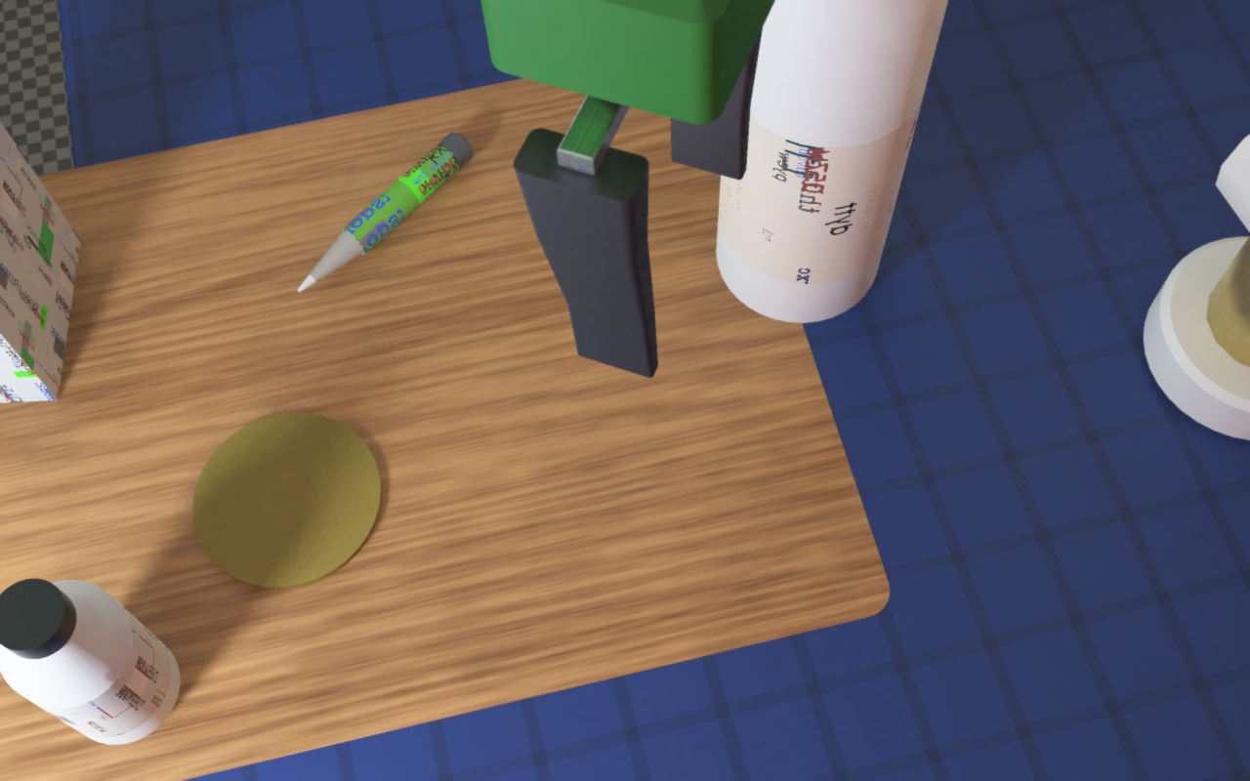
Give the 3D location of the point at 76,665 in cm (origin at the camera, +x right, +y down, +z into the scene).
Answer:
(-22.5, 11.3, 58.7)

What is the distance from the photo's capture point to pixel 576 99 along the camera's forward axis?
82.3cm

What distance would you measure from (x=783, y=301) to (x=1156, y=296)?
0.639ft

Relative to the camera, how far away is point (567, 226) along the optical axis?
33.5cm

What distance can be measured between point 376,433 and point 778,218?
0.232m

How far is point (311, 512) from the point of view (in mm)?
709

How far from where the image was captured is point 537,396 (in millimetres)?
739

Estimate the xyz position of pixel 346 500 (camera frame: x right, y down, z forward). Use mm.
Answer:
(-139, 55, 711)

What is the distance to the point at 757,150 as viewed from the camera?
639 mm

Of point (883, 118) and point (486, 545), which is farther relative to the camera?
point (486, 545)

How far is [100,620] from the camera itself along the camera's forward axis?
0.596 meters

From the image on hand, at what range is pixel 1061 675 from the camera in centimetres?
66.8

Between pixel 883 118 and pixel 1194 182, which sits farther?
pixel 1194 182

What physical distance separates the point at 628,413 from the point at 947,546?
0.172m

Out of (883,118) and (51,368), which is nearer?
(883,118)

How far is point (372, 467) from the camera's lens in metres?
0.719

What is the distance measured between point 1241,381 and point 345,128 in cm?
49.7
